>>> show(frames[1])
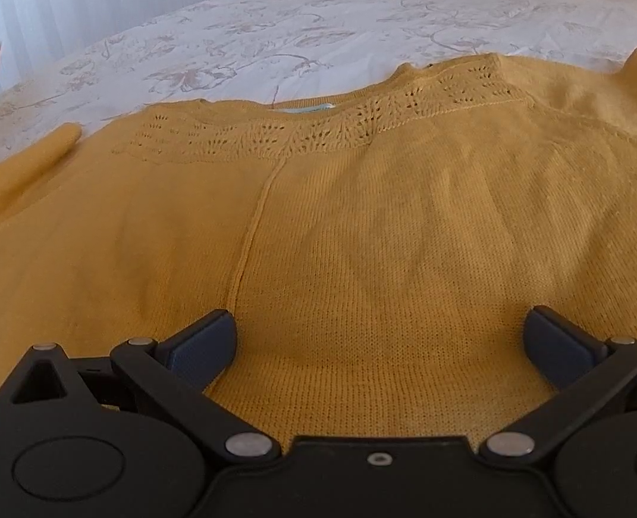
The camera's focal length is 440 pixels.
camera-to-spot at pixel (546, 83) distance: 0.237 m
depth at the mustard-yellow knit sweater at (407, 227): 0.156 m
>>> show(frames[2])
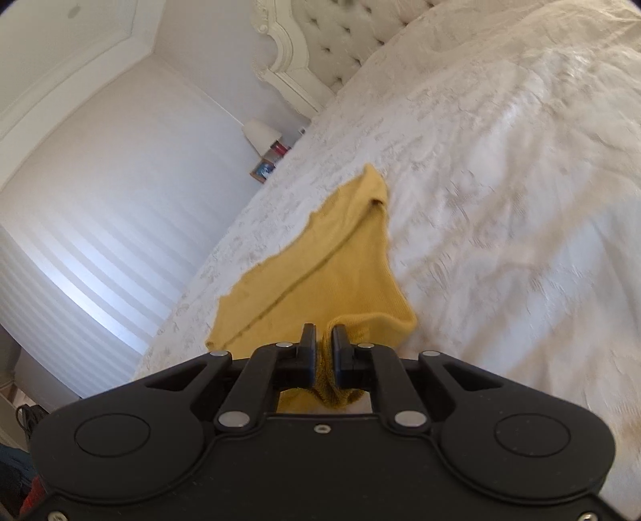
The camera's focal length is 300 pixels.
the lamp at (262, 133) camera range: 1.758 m
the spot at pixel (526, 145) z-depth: 0.210 m
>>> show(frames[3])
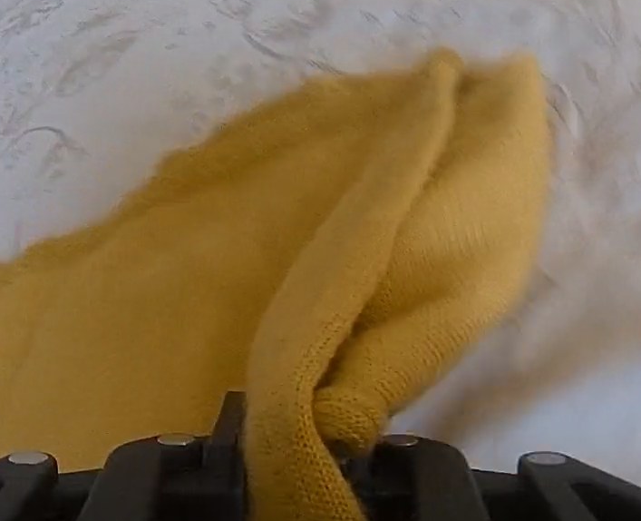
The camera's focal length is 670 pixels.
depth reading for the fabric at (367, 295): 0.133 m
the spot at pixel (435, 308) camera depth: 0.135 m
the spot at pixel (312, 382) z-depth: 0.120 m
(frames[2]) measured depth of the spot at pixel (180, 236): 1.637 m
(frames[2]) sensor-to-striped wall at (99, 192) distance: 1.373 m
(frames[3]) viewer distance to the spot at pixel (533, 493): 0.084 m
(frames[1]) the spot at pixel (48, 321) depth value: 0.162 m
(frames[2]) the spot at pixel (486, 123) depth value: 0.283 m
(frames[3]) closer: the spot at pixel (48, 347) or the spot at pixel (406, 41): The spot at pixel (48, 347)
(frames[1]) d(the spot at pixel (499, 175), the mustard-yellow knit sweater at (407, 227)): 0.048 m
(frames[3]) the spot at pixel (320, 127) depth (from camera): 0.231 m
